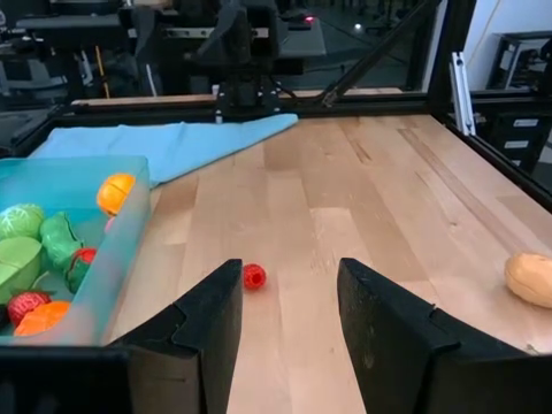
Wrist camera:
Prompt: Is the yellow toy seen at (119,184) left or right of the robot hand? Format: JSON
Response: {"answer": "left"}

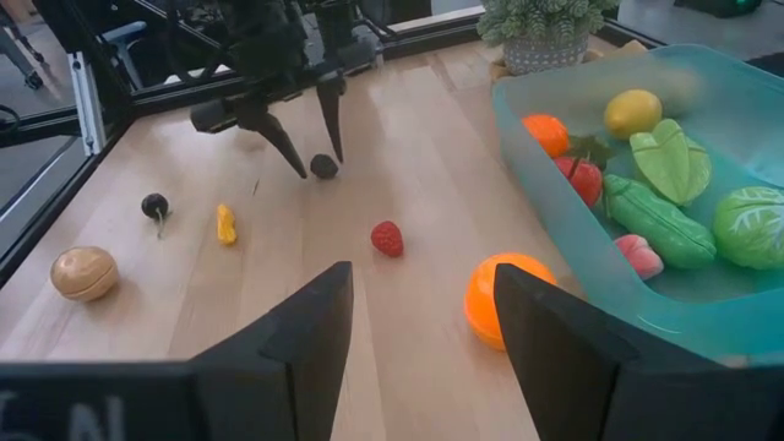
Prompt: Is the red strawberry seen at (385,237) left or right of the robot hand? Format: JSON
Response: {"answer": "left"}

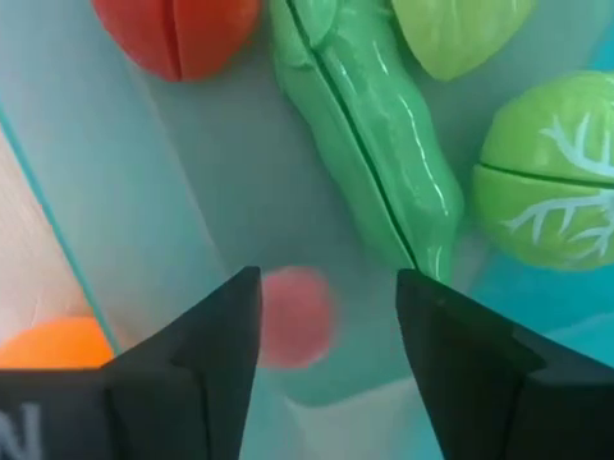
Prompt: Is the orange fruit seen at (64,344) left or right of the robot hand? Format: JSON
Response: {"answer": "left"}

